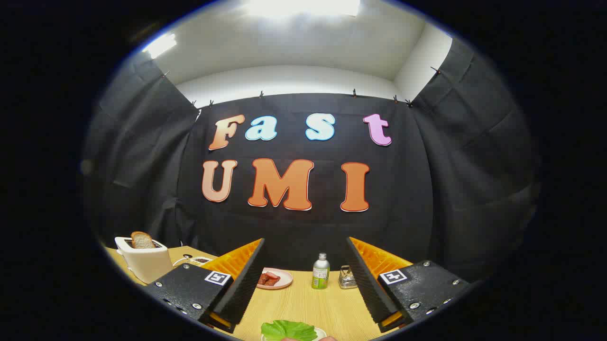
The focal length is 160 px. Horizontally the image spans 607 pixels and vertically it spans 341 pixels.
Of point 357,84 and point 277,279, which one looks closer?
point 277,279

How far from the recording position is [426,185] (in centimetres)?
78.0

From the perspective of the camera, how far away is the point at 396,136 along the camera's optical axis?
943mm

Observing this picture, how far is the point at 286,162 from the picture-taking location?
2.905ft

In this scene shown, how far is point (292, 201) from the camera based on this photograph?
31.50 inches

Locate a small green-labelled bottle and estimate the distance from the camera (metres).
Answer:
(321, 271), 0.417 metres

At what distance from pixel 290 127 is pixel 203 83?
2.050 meters

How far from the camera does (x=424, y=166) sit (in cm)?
82.5

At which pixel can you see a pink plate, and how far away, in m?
(283,280), 0.487 m

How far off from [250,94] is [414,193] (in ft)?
5.759

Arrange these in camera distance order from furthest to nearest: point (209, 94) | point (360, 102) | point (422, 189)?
point (209, 94)
point (360, 102)
point (422, 189)

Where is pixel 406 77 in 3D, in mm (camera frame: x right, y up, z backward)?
(1450, 1673, -1462)

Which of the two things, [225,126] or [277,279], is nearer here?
[277,279]

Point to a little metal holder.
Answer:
(347,278)

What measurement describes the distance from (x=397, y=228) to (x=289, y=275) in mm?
633

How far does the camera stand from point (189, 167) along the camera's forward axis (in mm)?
961

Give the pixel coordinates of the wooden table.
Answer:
(303, 303)

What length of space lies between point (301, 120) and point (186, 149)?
1.023 metres

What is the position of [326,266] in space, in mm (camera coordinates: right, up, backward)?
(58, -339, -427)

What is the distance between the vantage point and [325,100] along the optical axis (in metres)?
1.096

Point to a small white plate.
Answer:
(320,333)

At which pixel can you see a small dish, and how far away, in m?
[199,260], 0.498 m

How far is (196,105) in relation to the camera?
1.297 metres
